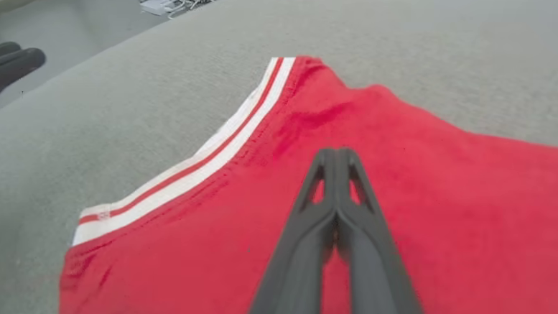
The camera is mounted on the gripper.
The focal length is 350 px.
Prompt: Compute the depth of the spot at (141, 284) in camera coordinates.
Response: About 157 millimeters.

Prompt: Camera distance of the spot at (441, 42)?
Response: About 278 millimeters.

Prompt: From the camera's point of view, which is nearer: the spot at (209, 296) or the spot at (138, 77)?
Response: The spot at (209, 296).

Prompt: Give me the range from the camera to the spot at (16, 241).
Response: About 230 millimeters.

Prompt: What distance is the spot at (105, 197) from the camera at?
Response: About 229 millimeters.

Prompt: What's the camera depth reading for the spot at (549, 213)?
Response: About 116 millimeters.

